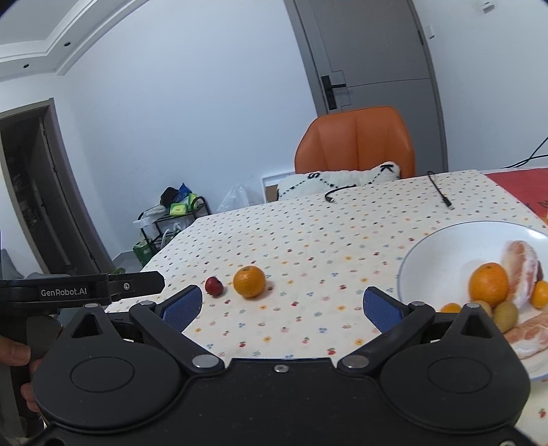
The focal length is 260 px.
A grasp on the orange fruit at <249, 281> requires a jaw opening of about 3.9 centimetres.
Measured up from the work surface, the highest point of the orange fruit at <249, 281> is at 3.2 centimetres.
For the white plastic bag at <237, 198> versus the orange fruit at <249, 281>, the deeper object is the white plastic bag.
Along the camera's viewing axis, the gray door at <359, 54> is 135.3 centimetres out.
